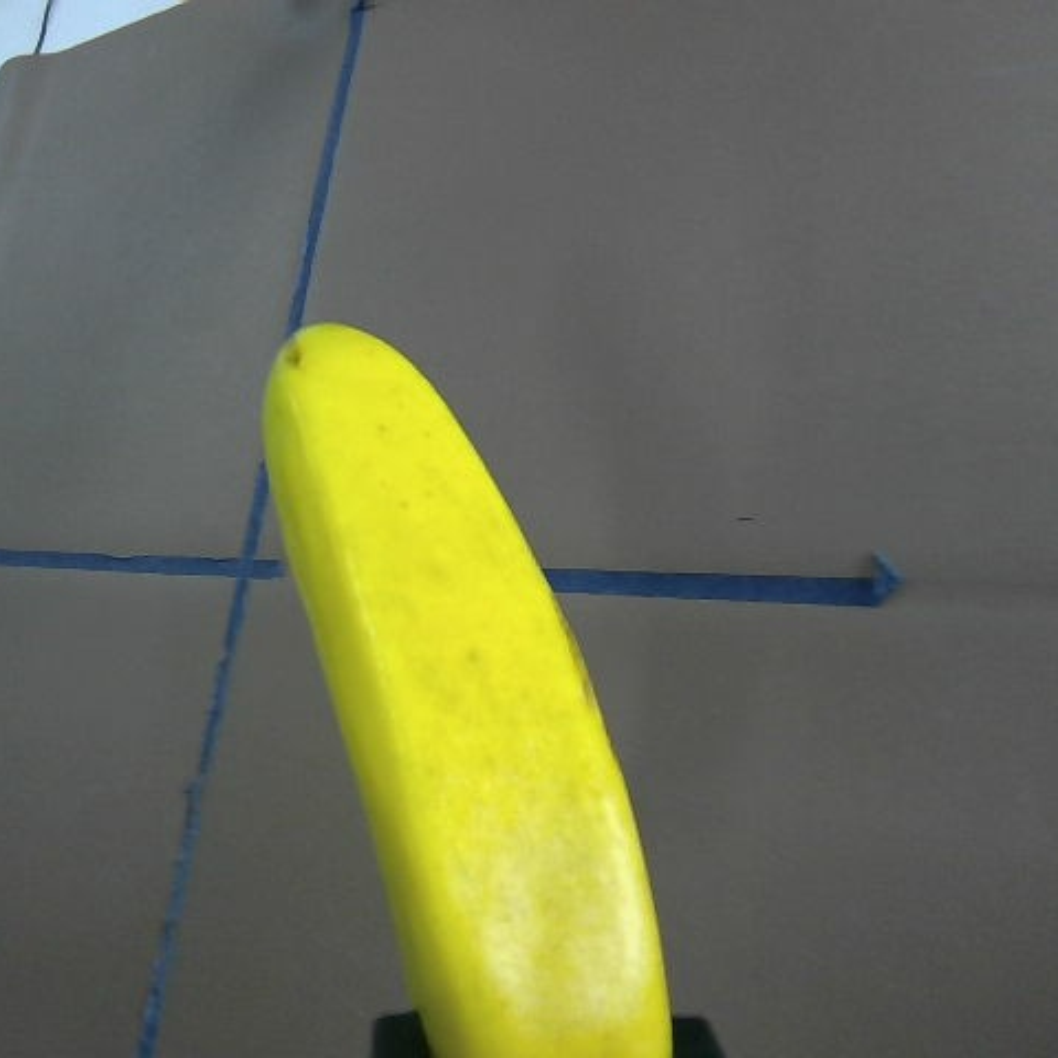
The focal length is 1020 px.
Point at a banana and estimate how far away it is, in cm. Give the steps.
Position in the image: (494, 794)
Opposite edges: (341, 733), (583, 665)
Size in the image = sqrt((583 - 341)**2 + (733 - 665)**2) = 251 px
Physical size ~ 3.5 cm
Distance from the camera = focal length * physical size / size in the image = 1020 * 3.5 / 251 = 14.2 cm
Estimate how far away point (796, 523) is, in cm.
38.0
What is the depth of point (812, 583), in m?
0.371
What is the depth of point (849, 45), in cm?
42.6
